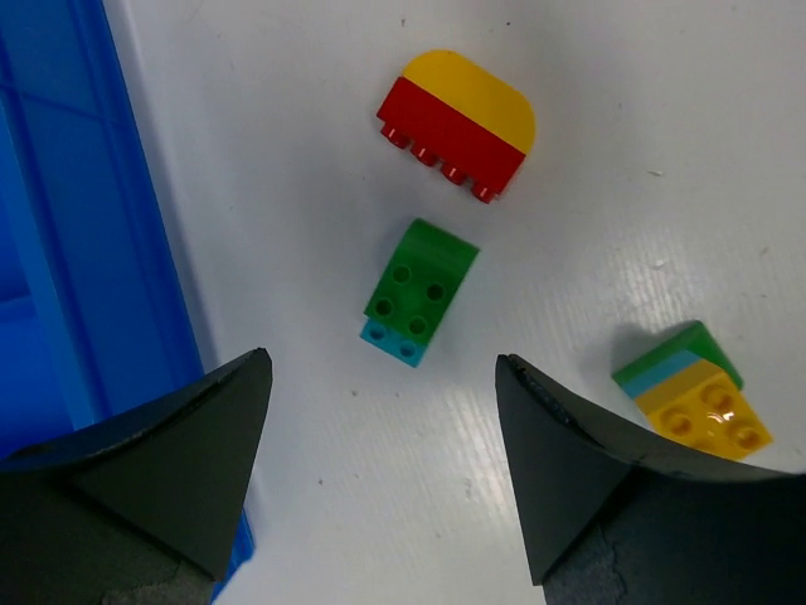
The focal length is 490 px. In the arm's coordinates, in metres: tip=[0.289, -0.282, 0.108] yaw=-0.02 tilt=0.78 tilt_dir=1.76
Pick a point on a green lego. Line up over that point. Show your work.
Green lego: pixel (426, 270)
Where the gripper would land: (417, 329)
Offset right in the image ≈ 0.003 m
Offset up in the image ≈ 0.025 m
Image right, in the arm's axes = (cos(yaw), sin(yaw)) = (cos(-0.02), sin(-0.02)) = (1.000, -0.020)
Image up, in the arm's axes = (-sin(yaw), cos(yaw)) = (0.020, 1.000)
Move = offset right × image right + offset up × image up = 0.003 × (1.000, -0.020) + 0.025 × (0.020, 1.000) = (0.004, 0.025) m
Target = tip + move = (0.289, -0.282) + (0.004, 0.025) = (0.293, -0.257) m
Distance to move = √(0.004² + 0.025²) = 0.025 m
Lined up already (within 0.02 m)? 0.025 ≥ 0.02, so no
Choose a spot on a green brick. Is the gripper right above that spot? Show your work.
Green brick: pixel (695, 339)
Where the gripper would land: (417, 329)
Offset right in the image ≈ 0.119 m
Offset up in the image ≈ -0.005 m
Image right, in the arm's axes = (cos(yaw), sin(yaw)) = (cos(-0.02), sin(-0.02)) = (1.000, -0.020)
Image up, in the arm's axes = (-sin(yaw), cos(yaw)) = (0.020, 1.000)
Move = offset right × image right + offset up × image up = 0.119 × (1.000, -0.020) + (-0.005) × (0.020, 1.000) = (0.119, -0.007) m
Target = tip + move = (0.289, -0.282) + (0.119, -0.007) = (0.408, -0.289) m
Distance to move = √(0.119² + (-0.007)²) = 0.119 m
Lined up (within 0.02 m)? 0.119 ≥ 0.02, so no
